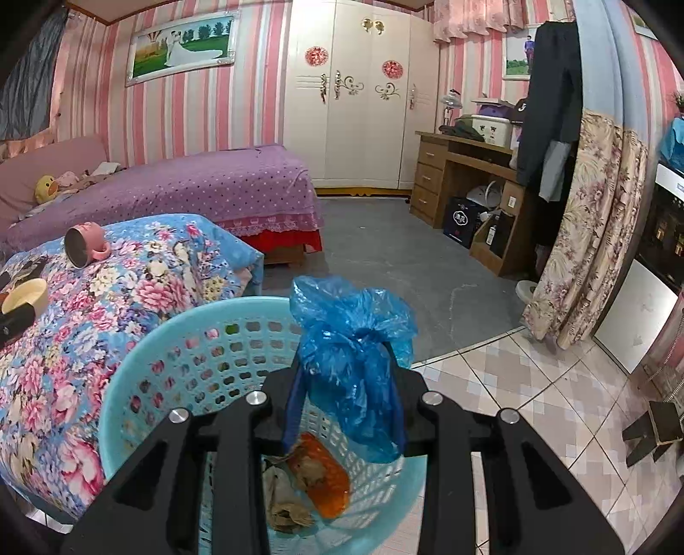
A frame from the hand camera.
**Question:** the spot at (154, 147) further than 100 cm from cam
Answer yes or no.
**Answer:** yes

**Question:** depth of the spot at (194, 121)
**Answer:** 214 cm

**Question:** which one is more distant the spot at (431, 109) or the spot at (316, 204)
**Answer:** the spot at (431, 109)

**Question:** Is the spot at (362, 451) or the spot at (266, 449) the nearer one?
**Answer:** the spot at (266, 449)

